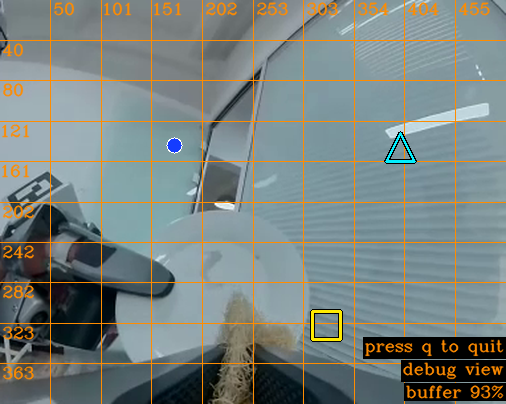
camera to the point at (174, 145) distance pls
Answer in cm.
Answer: I'd estimate 171.5 cm.
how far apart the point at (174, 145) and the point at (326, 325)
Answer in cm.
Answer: Around 176.6 cm.
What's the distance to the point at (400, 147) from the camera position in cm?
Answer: Depth: 40.7 cm.
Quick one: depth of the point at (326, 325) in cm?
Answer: Approximately 40.6 cm.
